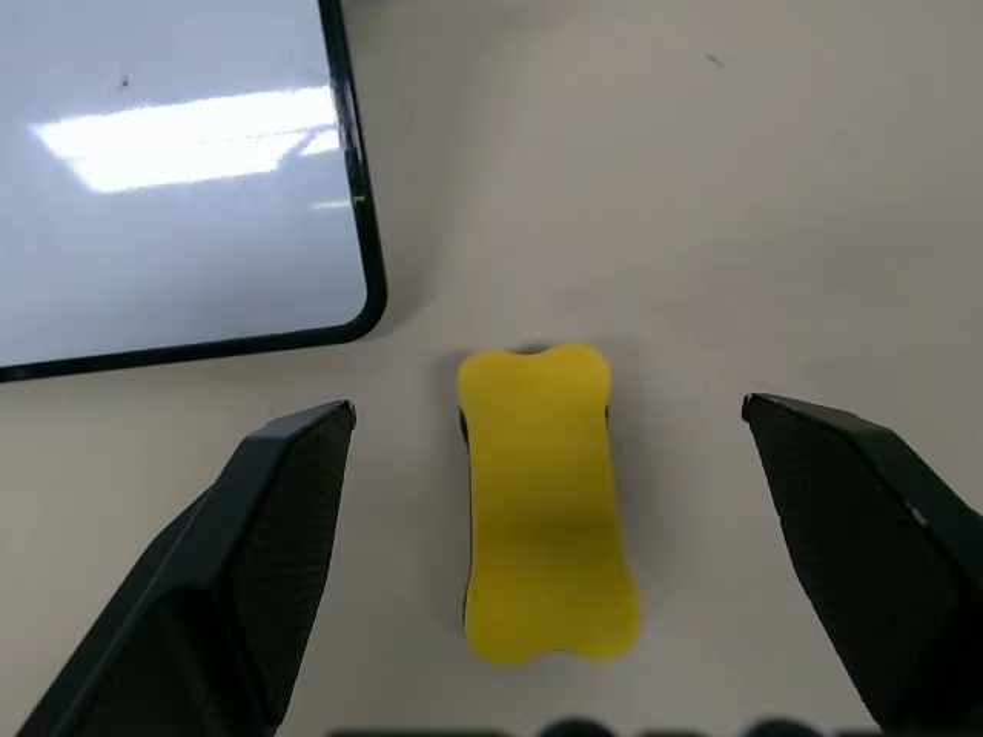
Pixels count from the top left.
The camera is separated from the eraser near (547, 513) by 5 in.
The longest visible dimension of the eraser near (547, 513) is 3 in.
